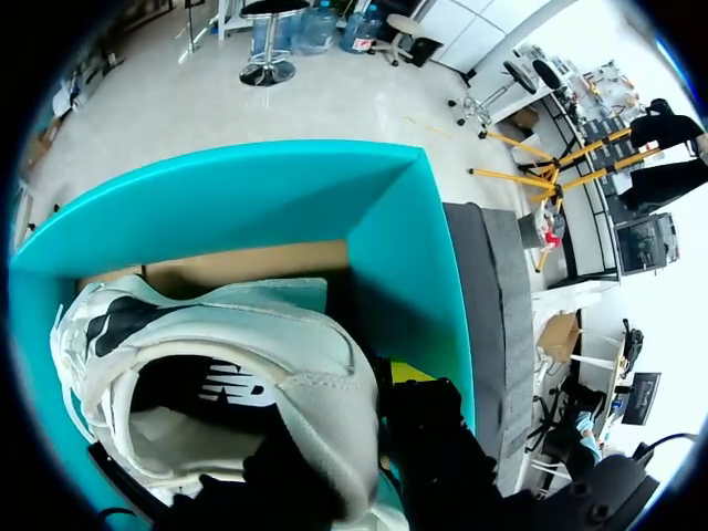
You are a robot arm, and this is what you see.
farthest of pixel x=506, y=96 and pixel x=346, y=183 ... pixel x=506, y=96
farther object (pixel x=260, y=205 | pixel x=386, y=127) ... pixel x=386, y=127
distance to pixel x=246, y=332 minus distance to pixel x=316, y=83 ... -106.3 centimeters
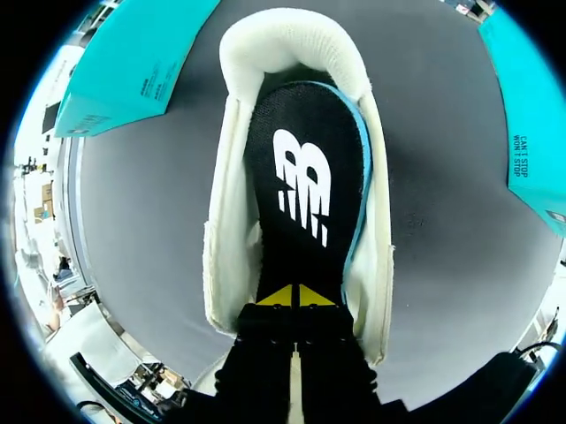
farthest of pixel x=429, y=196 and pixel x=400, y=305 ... pixel x=400, y=305
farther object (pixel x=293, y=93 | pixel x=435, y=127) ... pixel x=435, y=127
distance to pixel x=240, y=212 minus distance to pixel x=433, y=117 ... -2.5 centimeters
